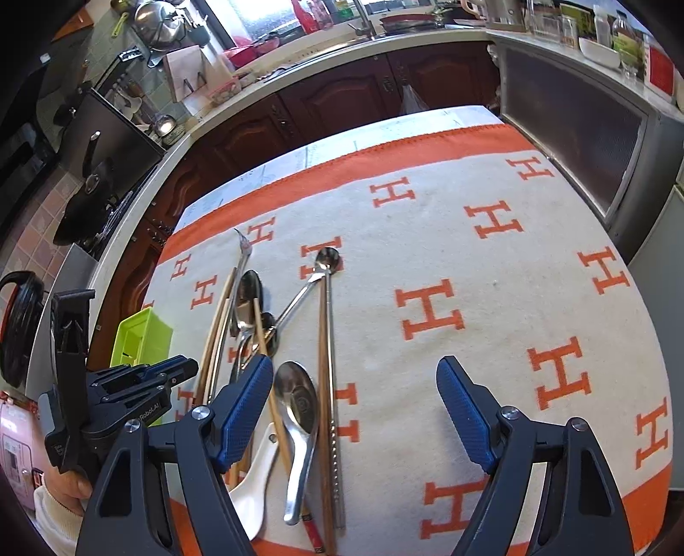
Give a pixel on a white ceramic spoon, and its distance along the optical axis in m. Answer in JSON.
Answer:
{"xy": [252, 483], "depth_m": 0.162}

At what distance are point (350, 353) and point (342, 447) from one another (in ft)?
0.242

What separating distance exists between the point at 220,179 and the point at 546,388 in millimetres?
1104

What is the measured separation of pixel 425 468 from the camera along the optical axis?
142mm

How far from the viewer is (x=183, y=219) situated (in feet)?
1.592

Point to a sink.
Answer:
(327, 50)

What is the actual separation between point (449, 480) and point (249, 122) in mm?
1001

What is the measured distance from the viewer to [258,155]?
0.823m

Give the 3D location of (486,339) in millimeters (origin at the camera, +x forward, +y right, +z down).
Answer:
(172, 96, 33)

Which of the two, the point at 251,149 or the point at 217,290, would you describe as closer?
the point at 217,290

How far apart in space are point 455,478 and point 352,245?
0.728ft

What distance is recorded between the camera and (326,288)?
0.785 feet

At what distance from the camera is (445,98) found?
675 mm

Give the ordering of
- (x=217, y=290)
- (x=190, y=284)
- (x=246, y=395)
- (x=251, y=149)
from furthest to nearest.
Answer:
1. (x=251, y=149)
2. (x=190, y=284)
3. (x=217, y=290)
4. (x=246, y=395)

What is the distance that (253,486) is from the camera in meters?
0.161

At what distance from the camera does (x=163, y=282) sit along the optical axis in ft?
1.228

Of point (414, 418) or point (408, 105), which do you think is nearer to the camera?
point (414, 418)

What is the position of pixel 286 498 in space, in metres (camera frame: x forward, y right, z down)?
(0.156, -0.054, 0.161)

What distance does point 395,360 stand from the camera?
0.189 metres

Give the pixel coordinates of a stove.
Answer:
(115,209)
